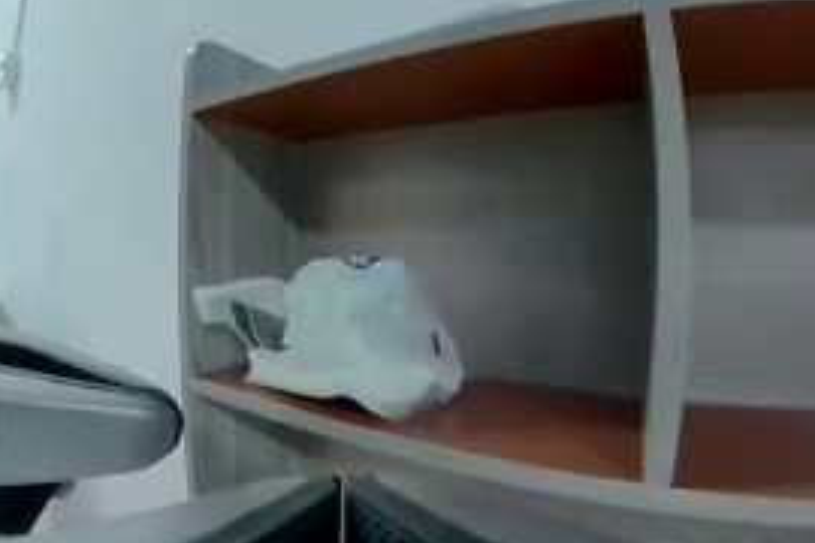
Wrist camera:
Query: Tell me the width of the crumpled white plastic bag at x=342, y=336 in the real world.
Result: 3.2 in
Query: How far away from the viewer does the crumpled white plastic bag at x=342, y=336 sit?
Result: 10.0 in
